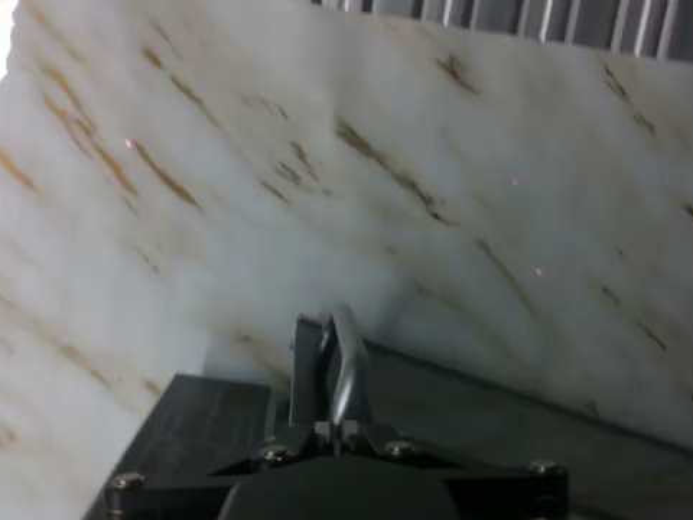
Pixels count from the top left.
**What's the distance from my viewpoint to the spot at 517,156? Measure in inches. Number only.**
21

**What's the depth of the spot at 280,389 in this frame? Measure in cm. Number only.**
54

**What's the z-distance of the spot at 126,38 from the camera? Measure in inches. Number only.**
20

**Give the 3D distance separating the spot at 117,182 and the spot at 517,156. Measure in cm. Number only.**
32

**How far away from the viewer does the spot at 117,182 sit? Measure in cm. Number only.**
51

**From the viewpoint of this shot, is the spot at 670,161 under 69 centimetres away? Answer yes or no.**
yes

